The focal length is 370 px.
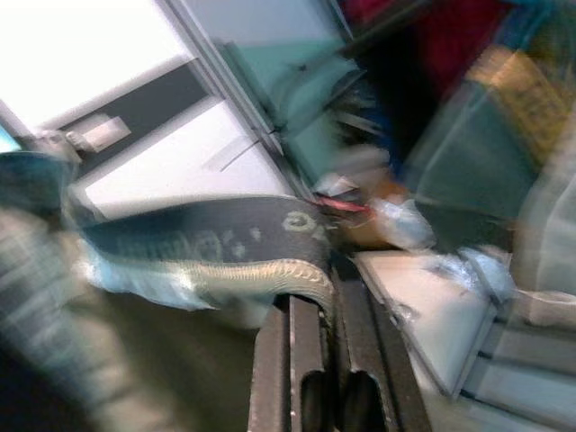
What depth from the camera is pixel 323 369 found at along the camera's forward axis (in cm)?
6.9

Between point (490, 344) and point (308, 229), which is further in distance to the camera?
point (490, 344)

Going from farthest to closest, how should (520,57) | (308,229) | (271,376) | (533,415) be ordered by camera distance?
(533,415)
(520,57)
(308,229)
(271,376)

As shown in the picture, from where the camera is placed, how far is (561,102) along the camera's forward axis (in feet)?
1.00

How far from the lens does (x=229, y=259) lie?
0.10 m

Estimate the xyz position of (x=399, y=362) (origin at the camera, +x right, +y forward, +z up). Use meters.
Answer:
(0.022, 0.071, -0.029)

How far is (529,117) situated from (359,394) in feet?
1.09

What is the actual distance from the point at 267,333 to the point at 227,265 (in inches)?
1.06

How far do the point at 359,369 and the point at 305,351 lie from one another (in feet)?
0.04

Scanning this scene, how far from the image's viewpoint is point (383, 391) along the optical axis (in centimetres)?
6.5

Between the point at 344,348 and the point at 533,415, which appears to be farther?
the point at 533,415

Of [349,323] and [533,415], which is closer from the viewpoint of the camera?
[349,323]

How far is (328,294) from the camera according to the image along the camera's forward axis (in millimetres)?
81

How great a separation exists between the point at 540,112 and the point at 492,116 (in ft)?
0.12

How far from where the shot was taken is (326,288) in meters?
0.08

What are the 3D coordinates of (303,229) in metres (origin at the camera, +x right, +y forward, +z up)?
(0.004, 0.099, -0.005)

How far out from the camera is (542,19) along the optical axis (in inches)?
11.70

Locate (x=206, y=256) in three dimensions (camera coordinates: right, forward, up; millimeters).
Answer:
(-23, 104, -13)

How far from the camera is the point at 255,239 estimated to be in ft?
0.32

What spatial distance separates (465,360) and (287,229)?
106.9 cm

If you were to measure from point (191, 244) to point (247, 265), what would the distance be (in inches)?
1.15

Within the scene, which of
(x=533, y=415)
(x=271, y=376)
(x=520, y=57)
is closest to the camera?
(x=271, y=376)

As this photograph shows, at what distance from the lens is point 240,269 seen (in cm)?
9.2
